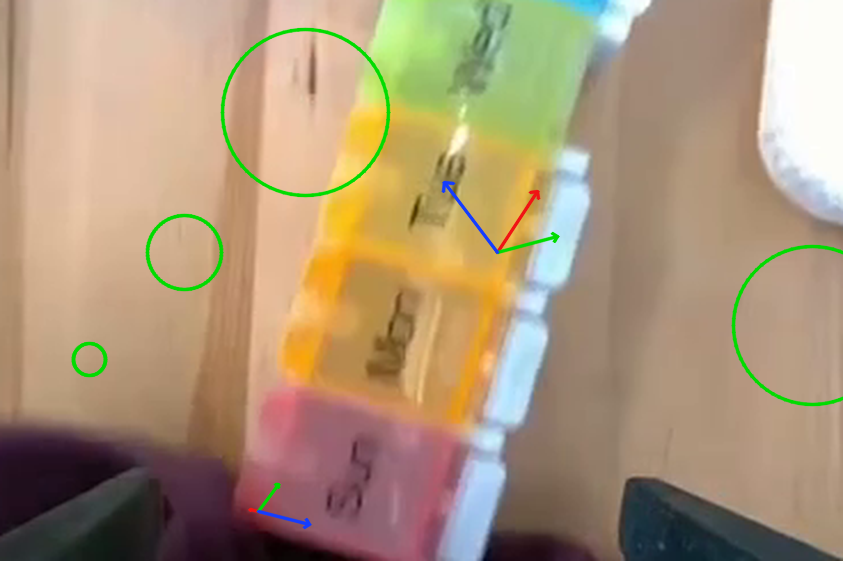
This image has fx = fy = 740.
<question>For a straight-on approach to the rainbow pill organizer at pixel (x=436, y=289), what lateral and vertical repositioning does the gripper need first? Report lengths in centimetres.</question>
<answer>right 1.0 and up 2.1</answer>
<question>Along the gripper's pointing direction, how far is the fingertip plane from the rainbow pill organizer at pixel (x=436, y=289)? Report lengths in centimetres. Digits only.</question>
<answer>5.6</answer>
